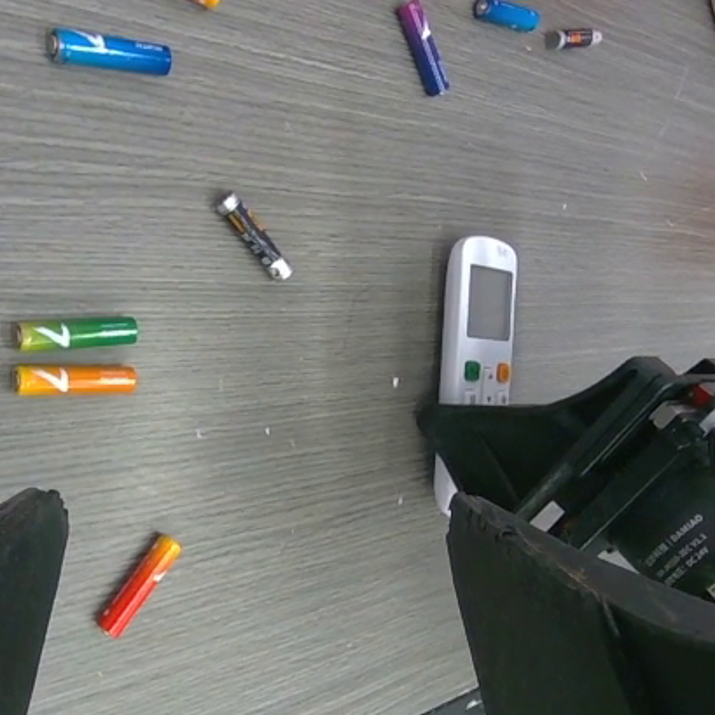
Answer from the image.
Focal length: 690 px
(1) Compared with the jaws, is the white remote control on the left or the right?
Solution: right
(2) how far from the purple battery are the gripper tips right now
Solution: about 0.271 metres
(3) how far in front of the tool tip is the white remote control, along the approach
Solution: about 0.170 metres
